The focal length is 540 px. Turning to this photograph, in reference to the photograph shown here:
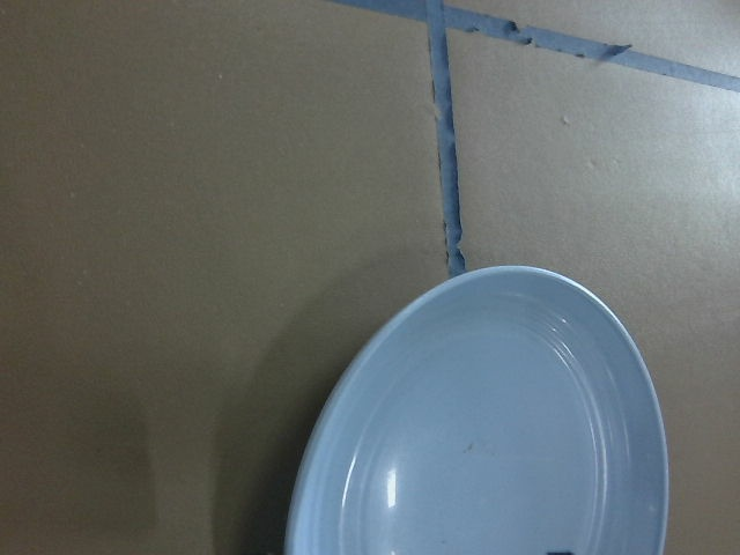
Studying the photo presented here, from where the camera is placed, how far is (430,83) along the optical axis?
0.23 m

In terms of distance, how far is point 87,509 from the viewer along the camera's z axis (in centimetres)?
16.1

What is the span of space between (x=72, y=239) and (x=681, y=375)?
327 mm

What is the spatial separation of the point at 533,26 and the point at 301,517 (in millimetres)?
249

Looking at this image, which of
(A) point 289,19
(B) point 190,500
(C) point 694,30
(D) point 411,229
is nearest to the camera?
(B) point 190,500

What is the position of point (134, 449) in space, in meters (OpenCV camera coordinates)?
(-0.074, 0.053, 0.168)

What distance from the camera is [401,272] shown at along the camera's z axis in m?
0.22

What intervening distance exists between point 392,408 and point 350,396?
0.109ft

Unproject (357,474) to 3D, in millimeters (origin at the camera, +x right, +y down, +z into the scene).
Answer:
(-5, 72, 199)

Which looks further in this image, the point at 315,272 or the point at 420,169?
the point at 420,169

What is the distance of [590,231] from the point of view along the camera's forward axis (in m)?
0.28

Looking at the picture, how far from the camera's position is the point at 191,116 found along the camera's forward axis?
0.18m

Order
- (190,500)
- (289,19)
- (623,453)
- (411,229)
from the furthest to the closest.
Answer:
(623,453)
(411,229)
(289,19)
(190,500)

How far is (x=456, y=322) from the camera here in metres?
0.22

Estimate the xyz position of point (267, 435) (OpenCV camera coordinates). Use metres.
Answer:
(-0.036, 0.055, 0.190)

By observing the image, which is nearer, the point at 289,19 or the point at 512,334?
the point at 289,19

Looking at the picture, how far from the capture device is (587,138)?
28.7 cm

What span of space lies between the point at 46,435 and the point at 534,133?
239 mm

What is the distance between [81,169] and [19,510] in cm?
10.1

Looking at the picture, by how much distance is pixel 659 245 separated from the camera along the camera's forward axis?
317 millimetres

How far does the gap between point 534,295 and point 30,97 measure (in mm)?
198

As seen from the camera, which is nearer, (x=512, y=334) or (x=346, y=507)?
(x=346, y=507)

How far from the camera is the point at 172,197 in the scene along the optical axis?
0.18 m
